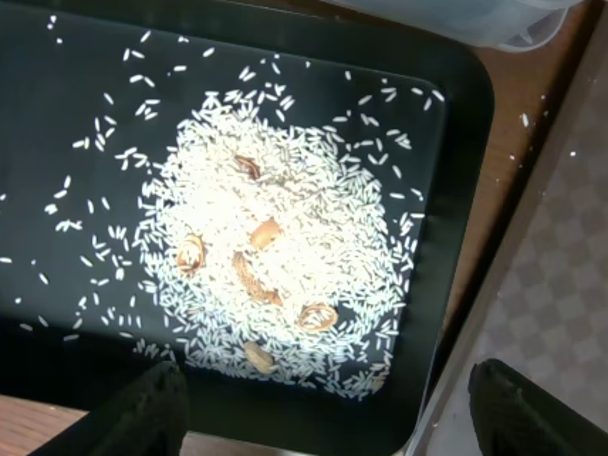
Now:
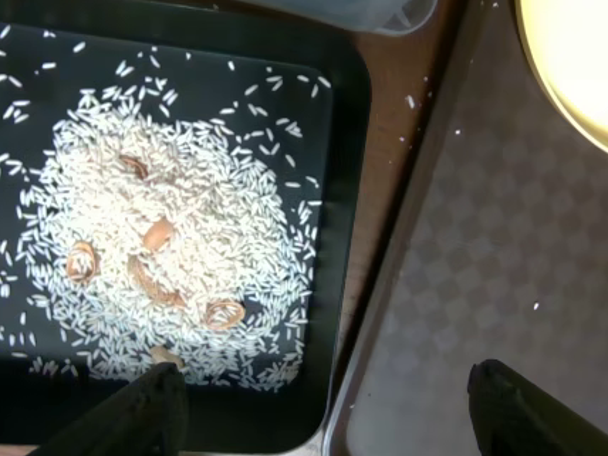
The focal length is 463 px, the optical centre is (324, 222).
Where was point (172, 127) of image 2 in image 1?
[286, 131]
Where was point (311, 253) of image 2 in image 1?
[409, 265]
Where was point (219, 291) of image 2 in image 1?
[315, 295]
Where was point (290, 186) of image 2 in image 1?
[394, 197]
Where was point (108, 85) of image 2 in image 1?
[231, 89]
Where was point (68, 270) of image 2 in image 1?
[178, 260]
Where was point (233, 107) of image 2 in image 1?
[346, 115]
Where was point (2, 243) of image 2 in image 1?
[122, 230]
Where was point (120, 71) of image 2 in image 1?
[242, 76]
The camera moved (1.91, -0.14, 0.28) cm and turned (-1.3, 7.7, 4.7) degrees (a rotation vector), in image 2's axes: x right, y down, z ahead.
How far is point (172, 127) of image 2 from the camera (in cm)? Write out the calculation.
In image 1: (286, 131)
Lens distortion: small
Without the rotation = (286, 131) rotated by (1.3, -7.7, -4.7) degrees = (214, 124)
Parallax in x = 214 - 172 = 42 px
Pixels from centre = 214 - 324 = -110 px
Depth = (focal length × move right - pixels from centre × move ahead) / parallax = (463 × 1.91 - (-110) × 0.28) / 42 = (884.33 - (-30.8)) / 42 = 915.13 / 42 = 21.8 cm
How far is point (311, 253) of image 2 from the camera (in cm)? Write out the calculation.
In image 1: (409, 265)
Lens distortion: small
Without the rotation = (409, 265) rotated by (1.3, -7.7, -4.7) degrees = (349, 249)
Parallax in x = 349 - 311 = 38 px
Pixels from centre = 349 - 324 = 25 px
Depth = (focal length × move right - pixels from centre × move ahead) / parallax = (463 × 1.91 - 25 × 0.28) / 38 = (884.33 - 7) / 38 = 877.33 / 38 = 23.1 cm
